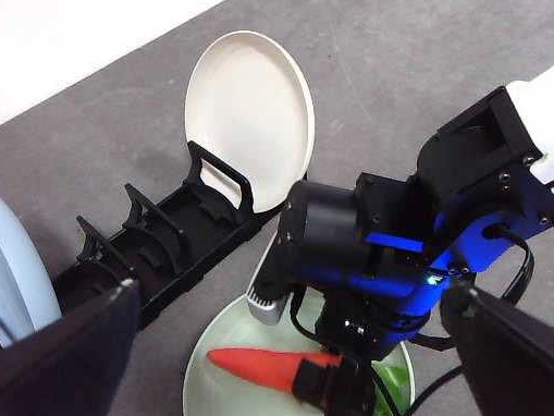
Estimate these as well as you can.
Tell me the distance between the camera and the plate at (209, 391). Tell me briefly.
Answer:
I'd estimate 45.6 cm.
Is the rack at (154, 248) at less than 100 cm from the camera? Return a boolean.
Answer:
True
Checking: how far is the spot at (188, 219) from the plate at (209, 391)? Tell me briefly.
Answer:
Roughly 20.4 cm.
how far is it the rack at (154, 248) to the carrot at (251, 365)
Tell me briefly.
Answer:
Around 17.8 cm.
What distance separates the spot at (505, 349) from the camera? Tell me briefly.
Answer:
That's 10.1 cm.
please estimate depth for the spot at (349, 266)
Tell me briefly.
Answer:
Around 29.5 cm.
